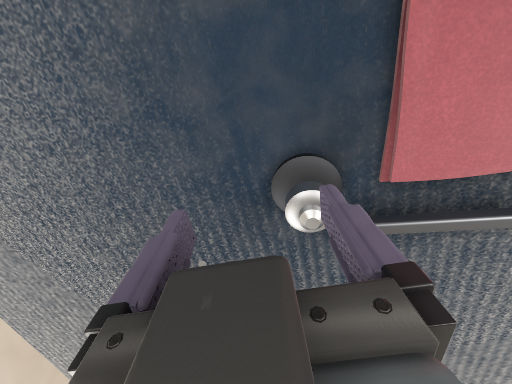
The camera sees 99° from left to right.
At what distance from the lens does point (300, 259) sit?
0.982 feet

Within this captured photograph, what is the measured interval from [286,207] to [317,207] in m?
0.03

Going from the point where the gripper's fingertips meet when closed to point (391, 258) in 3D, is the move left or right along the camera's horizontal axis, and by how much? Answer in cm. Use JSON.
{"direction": "right", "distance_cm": 5.4}

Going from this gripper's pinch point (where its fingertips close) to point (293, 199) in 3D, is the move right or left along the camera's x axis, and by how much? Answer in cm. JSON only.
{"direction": "right", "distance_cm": 3.4}

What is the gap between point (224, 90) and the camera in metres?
0.21

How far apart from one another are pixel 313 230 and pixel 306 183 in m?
0.04

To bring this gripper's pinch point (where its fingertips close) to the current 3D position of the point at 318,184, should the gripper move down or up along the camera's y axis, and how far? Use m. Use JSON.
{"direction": "up", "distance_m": 0.023}

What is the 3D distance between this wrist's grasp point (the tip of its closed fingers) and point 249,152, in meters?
0.10

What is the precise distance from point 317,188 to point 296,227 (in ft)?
0.14

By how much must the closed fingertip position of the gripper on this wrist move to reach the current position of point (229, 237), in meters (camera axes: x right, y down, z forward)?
(-0.035, 0.046, 0.137)

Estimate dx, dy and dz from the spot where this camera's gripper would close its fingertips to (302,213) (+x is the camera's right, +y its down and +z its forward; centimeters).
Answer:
(4.1, 0.3, 2.7)

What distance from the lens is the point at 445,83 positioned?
179 millimetres

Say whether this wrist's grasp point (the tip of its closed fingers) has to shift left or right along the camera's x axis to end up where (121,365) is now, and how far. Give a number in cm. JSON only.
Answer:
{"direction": "left", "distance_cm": 3.5}

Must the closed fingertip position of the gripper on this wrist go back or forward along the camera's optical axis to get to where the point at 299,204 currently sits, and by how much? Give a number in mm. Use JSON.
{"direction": "forward", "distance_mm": 32}

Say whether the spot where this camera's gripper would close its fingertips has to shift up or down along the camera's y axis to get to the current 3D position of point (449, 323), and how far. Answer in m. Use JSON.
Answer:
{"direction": "down", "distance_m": 0.022}

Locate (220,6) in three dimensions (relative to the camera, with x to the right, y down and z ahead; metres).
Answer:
(-0.029, -0.153, 0.179)

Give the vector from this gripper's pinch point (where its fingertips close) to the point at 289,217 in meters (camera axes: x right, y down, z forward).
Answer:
(0.032, 0.008, 0.041)

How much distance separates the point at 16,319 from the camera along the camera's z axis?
1.540 feet

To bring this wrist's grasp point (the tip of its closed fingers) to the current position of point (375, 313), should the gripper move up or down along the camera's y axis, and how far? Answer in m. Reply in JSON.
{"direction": "down", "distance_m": 0.017}

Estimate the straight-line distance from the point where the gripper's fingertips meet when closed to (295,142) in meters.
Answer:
0.10
